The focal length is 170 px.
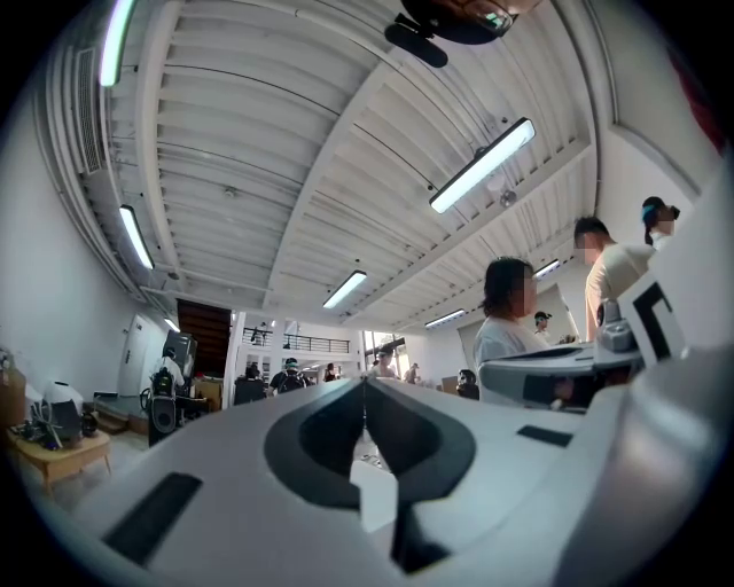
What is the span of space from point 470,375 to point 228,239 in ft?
10.793

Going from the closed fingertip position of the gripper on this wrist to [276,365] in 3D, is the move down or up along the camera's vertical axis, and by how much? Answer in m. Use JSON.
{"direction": "down", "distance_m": 1.378}

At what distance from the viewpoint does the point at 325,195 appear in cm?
157.5

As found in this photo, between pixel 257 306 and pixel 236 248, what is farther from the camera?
pixel 257 306

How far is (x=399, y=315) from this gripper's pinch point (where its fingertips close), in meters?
4.696

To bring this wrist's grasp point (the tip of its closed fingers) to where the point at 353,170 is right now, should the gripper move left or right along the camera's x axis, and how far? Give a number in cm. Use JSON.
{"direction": "left", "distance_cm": 11.2}

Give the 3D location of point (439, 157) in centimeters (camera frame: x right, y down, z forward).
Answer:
(69.3, -126.9, 128.8)

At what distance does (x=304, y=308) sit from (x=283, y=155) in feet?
10.223

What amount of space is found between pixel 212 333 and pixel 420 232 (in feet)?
15.534

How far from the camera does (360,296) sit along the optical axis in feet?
11.447

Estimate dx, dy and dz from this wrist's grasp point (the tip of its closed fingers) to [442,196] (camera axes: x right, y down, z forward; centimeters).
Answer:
(67.3, -91.7, 123.0)

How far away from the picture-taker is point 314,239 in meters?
2.062

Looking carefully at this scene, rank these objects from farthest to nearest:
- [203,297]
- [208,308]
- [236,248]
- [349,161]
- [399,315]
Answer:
[399,315]
[208,308]
[203,297]
[236,248]
[349,161]

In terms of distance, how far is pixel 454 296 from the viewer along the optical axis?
3.900m

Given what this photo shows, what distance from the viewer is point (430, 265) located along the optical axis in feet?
8.017

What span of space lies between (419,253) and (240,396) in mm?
3977

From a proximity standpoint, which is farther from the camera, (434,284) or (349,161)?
(434,284)

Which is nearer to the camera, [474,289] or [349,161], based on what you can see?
[349,161]

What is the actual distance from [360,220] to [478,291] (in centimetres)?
337.9

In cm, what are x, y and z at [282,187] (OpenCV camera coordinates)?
(-79.6, -103.1, 142.4)

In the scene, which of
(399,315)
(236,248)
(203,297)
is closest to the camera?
(236,248)

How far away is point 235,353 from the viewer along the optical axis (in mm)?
3225

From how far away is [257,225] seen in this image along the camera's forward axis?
1753mm

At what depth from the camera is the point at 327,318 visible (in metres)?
4.122

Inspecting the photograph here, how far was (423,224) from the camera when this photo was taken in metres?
2.004

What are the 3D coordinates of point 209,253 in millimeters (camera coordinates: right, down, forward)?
(-2252, -578, 1967)

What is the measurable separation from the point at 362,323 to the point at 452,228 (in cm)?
333.0
